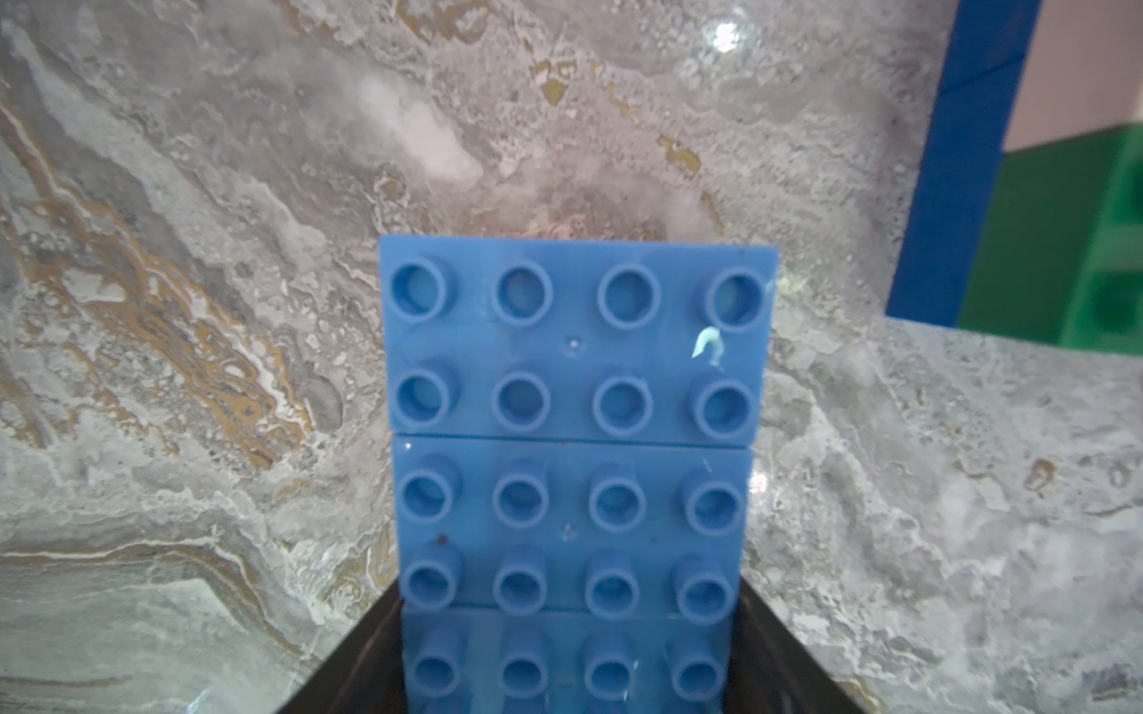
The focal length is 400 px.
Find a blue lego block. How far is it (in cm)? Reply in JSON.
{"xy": [490, 663], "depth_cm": 7.2}
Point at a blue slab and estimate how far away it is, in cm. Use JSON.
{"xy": [970, 112], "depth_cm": 8.3}
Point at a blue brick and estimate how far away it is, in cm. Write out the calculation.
Pixel: (569, 511)
Opposite edges: (397, 522), (743, 537)
Size in pixels = √((743 - 397)² + (537 - 522)²) = 346 px
Real size ≈ 5.9 cm
Depth = focal length · real size / size in pixels = 400 · 5.9 / 346 = 6.8 cm
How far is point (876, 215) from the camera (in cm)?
9.7
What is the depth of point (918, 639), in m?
0.119
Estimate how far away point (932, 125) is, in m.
0.092
